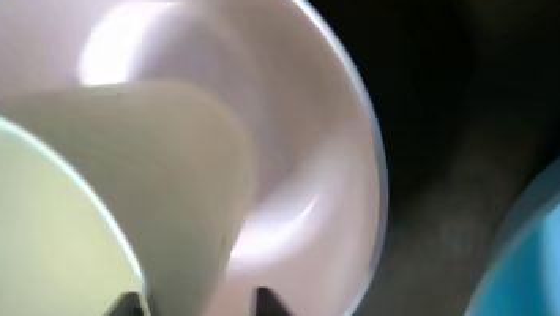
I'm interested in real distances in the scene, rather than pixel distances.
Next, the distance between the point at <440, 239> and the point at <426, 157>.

2.5 cm

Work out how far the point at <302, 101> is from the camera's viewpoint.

15.0 cm

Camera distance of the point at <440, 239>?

15.9 cm

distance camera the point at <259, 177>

16.3 cm

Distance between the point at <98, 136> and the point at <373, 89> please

8.3 cm

